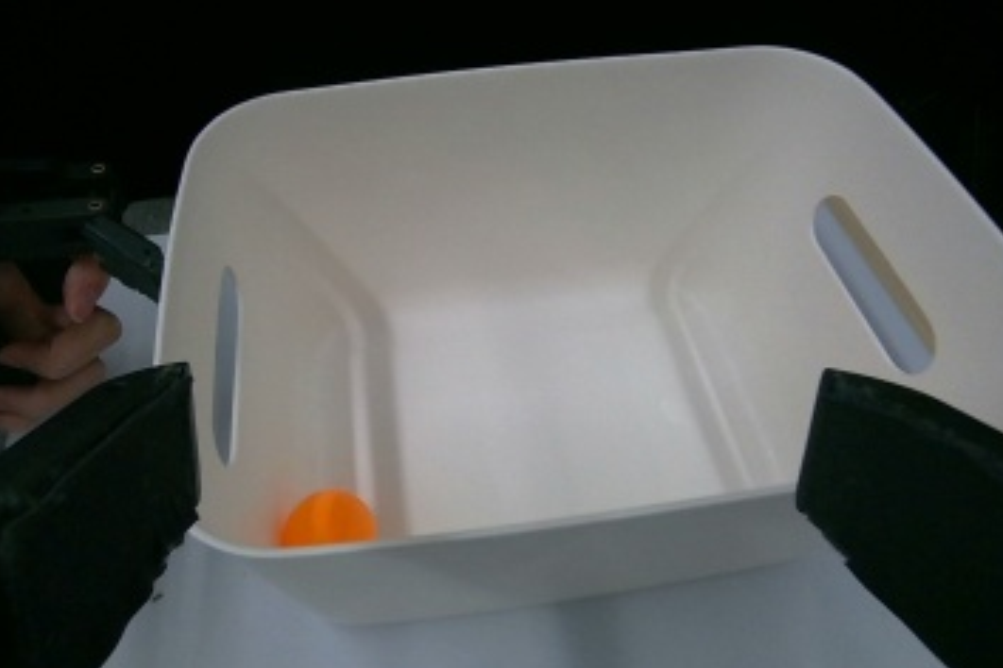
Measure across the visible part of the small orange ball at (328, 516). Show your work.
Real size ≈ 3.8 cm
Endpoints: (283, 519), (373, 514)
Apparent size = √((373 - 283)² + (519 - 514)²) = 90 px
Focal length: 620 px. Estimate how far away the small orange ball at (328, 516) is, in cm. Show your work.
Depth = focal length × real size / apparent size = 620 × 3.8 / 90 = 26.2 cm
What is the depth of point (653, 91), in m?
0.270
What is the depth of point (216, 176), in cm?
23.7
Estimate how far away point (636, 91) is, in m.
0.269
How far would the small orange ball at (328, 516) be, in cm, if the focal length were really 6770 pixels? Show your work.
Depth = focal length × real size / apparent size = 6770 × 3.8 / 90 = 285.8 cm
